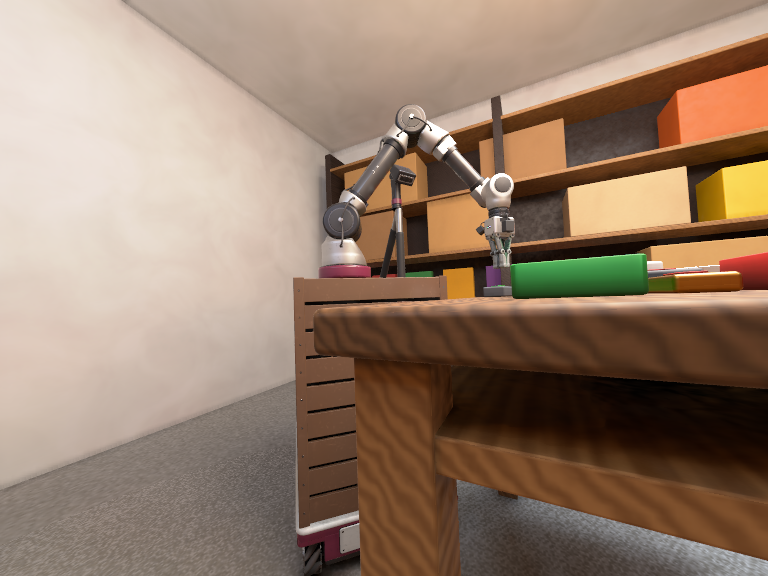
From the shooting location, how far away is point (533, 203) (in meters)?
2.454

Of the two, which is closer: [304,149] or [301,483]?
[301,483]

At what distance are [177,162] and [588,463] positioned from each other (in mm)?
2575

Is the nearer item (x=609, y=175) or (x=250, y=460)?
(x=250, y=460)

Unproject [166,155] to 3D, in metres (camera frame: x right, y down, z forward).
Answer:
(-1.488, -0.906, 1.883)

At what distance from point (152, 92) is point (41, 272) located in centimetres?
131.6

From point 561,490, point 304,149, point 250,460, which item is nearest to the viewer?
point 561,490

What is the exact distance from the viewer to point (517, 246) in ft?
6.954

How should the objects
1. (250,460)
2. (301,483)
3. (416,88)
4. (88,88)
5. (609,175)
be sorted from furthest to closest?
(416,88)
(609,175)
(88,88)
(250,460)
(301,483)

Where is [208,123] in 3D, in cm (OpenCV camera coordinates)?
(-137.2, -128.6, 215.2)

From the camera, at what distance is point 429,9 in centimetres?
183.2

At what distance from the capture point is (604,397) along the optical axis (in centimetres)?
27.3

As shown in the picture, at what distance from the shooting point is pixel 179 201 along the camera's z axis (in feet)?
6.365

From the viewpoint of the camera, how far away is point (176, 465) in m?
1.369

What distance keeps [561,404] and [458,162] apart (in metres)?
0.892

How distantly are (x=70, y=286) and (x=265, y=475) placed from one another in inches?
56.03

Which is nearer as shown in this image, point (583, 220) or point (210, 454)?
point (210, 454)

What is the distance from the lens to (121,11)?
5.598 feet

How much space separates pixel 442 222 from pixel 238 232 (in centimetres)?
175.5

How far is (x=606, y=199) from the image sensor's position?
6.174 feet

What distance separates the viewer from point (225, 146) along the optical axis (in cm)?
226.8

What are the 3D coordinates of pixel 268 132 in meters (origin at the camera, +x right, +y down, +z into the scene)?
(-1.120, -1.507, 2.669)

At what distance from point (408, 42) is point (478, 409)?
2662 millimetres
